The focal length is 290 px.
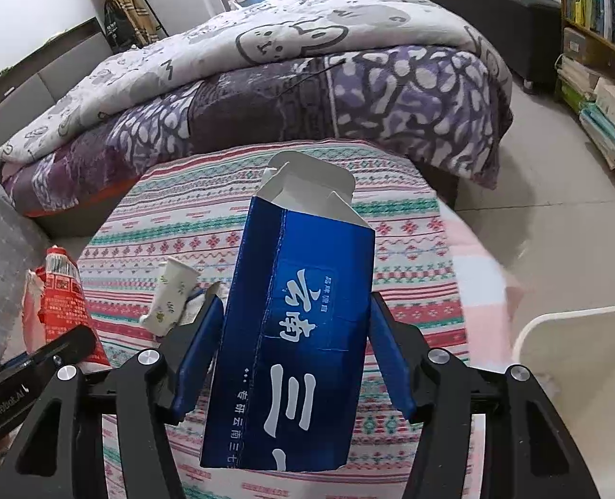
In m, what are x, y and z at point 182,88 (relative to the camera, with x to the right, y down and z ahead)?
(-0.268, -0.345, 0.525)

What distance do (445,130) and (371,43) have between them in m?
0.195

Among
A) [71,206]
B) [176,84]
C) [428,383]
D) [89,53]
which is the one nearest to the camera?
[428,383]

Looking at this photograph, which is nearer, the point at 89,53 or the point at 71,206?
the point at 71,206

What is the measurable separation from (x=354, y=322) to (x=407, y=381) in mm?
46

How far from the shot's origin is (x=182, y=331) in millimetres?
88

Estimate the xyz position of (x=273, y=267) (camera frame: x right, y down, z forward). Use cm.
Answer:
(-1.3, 0.7, 11.3)

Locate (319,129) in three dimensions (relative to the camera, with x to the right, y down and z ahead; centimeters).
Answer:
(2.1, -19.1, 44.3)

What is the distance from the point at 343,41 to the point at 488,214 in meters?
0.480

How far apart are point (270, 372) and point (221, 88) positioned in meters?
0.512

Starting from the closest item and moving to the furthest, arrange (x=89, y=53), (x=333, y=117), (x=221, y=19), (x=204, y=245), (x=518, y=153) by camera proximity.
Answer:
(x=204, y=245) → (x=333, y=117) → (x=518, y=153) → (x=221, y=19) → (x=89, y=53)

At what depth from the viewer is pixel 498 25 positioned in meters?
0.759

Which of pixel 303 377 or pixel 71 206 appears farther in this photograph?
pixel 71 206

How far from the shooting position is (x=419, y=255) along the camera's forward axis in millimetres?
281

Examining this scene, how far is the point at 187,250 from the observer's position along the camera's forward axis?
1.168 feet

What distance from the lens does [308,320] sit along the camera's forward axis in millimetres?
110

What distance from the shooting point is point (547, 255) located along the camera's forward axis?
0.481 m

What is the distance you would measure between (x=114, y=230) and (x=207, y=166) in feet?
0.655

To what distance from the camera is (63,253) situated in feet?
0.506

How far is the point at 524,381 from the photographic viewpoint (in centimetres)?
6.1

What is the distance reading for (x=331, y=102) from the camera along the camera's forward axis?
0.417m

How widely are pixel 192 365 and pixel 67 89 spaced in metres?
2.217
